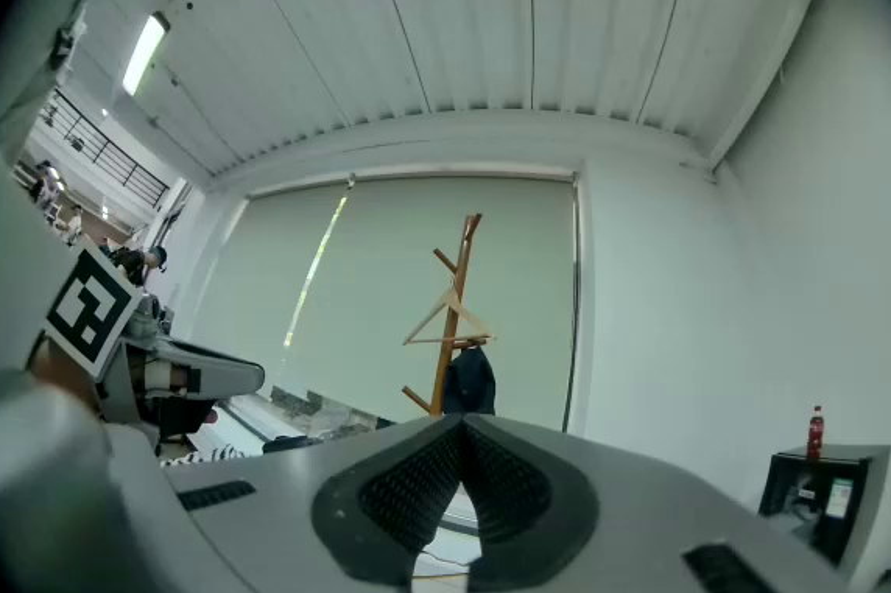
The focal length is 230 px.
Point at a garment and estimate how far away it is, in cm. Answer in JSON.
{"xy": [471, 382], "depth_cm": 56.9}
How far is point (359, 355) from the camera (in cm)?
132.8
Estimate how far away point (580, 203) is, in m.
1.320
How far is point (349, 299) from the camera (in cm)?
146.2
